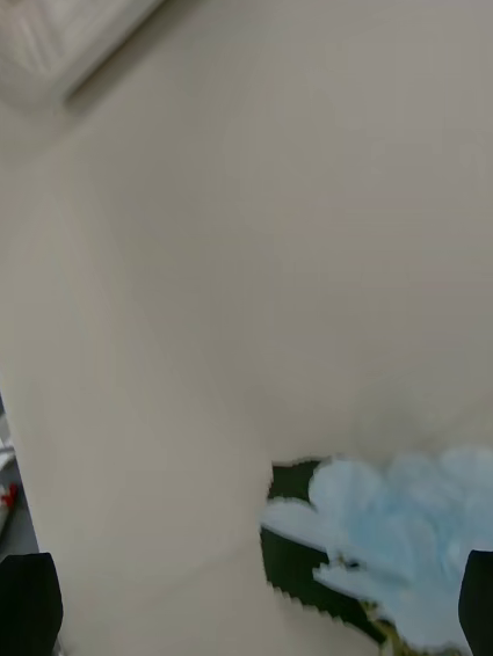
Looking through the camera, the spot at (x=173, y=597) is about 30.1 centimeters away.
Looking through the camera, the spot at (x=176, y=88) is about 42.5 centimeters away.
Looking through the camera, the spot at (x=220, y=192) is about 36.8 centimeters away.
